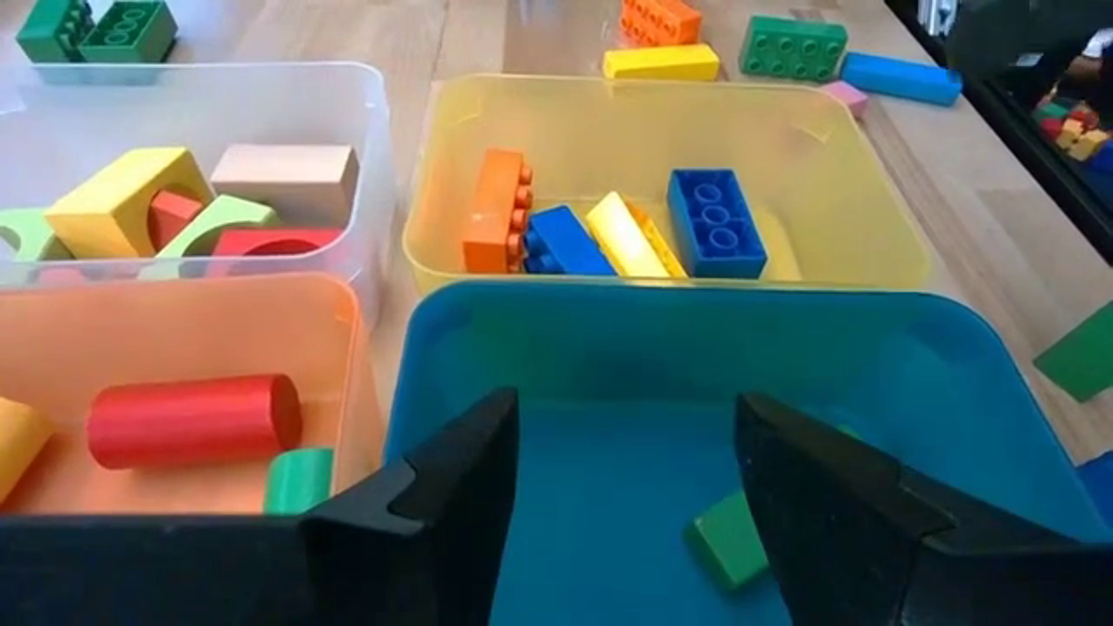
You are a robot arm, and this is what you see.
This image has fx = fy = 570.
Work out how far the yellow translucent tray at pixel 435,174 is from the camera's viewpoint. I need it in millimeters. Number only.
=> 238
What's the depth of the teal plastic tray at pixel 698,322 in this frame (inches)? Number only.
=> 7.7
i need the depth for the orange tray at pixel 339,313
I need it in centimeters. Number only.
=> 18.9
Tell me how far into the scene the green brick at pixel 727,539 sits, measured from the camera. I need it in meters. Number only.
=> 0.189
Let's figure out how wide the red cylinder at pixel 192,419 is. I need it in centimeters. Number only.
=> 2.9
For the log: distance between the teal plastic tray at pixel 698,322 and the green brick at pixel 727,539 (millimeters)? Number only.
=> 74
